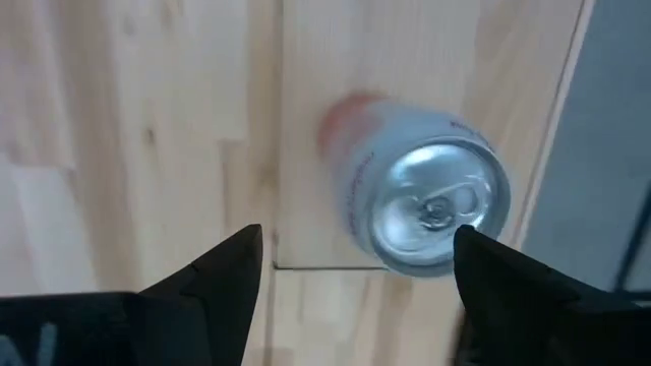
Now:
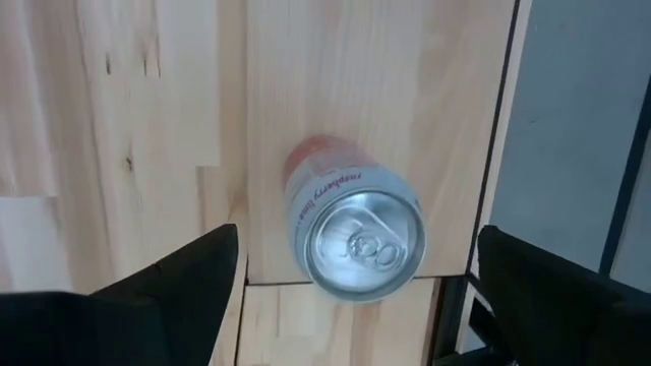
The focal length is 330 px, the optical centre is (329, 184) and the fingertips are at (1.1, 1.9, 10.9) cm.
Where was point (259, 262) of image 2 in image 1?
[288, 244]
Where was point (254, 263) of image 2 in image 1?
[283, 245]
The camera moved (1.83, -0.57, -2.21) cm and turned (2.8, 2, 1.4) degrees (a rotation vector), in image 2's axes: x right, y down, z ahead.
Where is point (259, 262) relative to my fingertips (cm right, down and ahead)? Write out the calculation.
In image 1: (288, 244)
Lens distortion: small
With the camera's turn undone = (288, 244) rotated by (-2.8, -2, -1.4) degrees = (277, 262)
Disparity in x = 277 − 259 = 18 px
Pixels from centre = 277 − 329 = -52 px
Depth = (focal length × move right − pixels from centre × move ahead) ÷ disparity = (330 × 1.83 − (-52) × (-2.21)) ÷ 18 = (603.9 − 114.92) ÷ 18 = 488.98 ÷ 18 = 27.2 cm
Right of the camera = (x − centre x) × depth ÷ focal length = (259 − 329) × 27.2 ÷ 330 = -5.8 cm
Down from the camera = (y − centre y) × depth ÷ focal length = (262 − 184) × 27.2 ÷ 330 = 6.4 cm
Offset = (right, down, depth) − fingertips = (-5.8, 6.4, 27.2) − (1.1, 1.9, 10.9) = (-6.9, 4.5, 16.3) cm
Between the fingers? no
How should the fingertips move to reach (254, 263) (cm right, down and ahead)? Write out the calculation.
In image 1: (283, 245)
Lens distortion: small
With the camera's turn undone = (283, 245) rotated by (-2.8, -2, -1.4) degrees = (272, 263)
Disparity in x = 272 − 254 = 18 px
Pixels from centre = 272 − 329 = -57 px
Depth = (focal length × move right − pixels from centre × move ahead) ÷ disparity = (330 × 1.83 − (-57) × (-2.21)) ÷ 18 = (603.9 − 125.97) ÷ 18 = 477.93 ÷ 18 = 26.6 cm
Right of the camera = (x − centre x) × depth ÷ focal length = (254 − 329) × 26.6 ÷ 330 = -6.0 cm
Down from the camera = (y − centre y) × depth ÷ focal length = (263 − 184) × 26.6 ÷ 330 = 6.4 cm
Offset = (right, down, depth) − fingertips = (-6.0, 6.4, 26.6) − (1.1, 1.9, 10.9) = (-7.1, 4.5, 15.7) cm
Between the fingers? no
